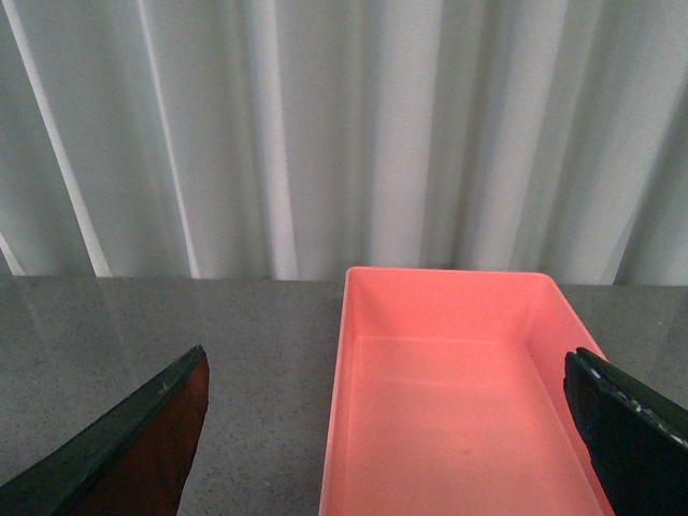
Input: From this vantage point, how far off is the spot at [570, 203] (centimeters)?
Output: 63.5
Input: Which one is deeper in the image, the bin at [450, 397] or the spot at [526, 146]?
Output: spot at [526, 146]
Input: Range to the spot at [638, 339] (centimeters)?
Output: 55.2
Input: Check which of the spot at [67, 288] and the spot at [253, 472] is farther from the camera.
Output: spot at [67, 288]
Input: I wonder if the spot at [373, 441] is further away from the camera than the spot at [167, 16]. True or false?
Output: False
Input: I want to know how far the bin at [450, 397] is from the spot at [570, 203]. In centimeters, please.
Output: 36.4
